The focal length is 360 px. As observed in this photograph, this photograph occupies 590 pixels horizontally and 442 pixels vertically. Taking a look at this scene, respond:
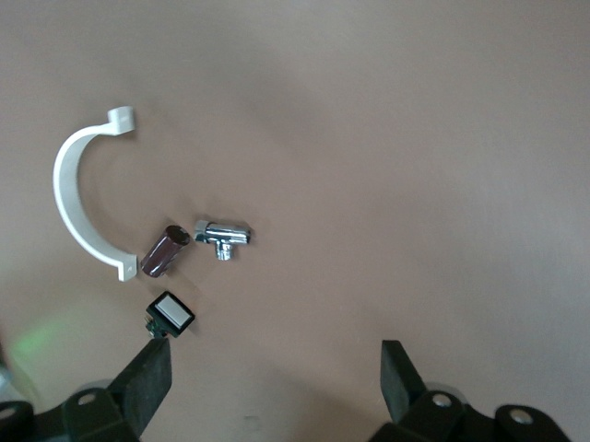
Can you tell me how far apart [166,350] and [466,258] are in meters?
0.286

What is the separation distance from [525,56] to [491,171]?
92mm

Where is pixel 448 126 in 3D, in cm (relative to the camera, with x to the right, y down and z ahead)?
(13.0, -8.5, 30.6)

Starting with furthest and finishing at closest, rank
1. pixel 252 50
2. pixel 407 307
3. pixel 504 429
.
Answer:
pixel 407 307
pixel 252 50
pixel 504 429

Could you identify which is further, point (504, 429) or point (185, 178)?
point (185, 178)

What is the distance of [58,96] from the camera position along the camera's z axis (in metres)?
0.392

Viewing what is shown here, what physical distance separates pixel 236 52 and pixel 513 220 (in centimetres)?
29.5

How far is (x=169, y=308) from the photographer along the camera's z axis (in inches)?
16.67

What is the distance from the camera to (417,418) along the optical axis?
96 millimetres

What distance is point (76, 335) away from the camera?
50.5 centimetres

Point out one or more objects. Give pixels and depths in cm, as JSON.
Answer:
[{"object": "white-capped button", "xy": [173, 315], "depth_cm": 42.1}, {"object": "white curved clamp", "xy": [74, 203], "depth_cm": 42.5}, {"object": "chrome fitting", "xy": [223, 237], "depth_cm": 37.5}, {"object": "brown cylinder", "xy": [165, 250], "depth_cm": 39.2}]

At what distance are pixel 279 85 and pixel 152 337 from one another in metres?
0.355

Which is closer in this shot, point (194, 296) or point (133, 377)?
point (133, 377)

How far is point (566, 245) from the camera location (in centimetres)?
31.2

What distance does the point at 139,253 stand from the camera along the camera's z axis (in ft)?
1.416

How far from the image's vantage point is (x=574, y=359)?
13.43 inches

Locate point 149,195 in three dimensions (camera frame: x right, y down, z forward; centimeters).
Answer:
(-16.7, -3.3, 40.2)

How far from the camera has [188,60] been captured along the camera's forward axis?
0.344m
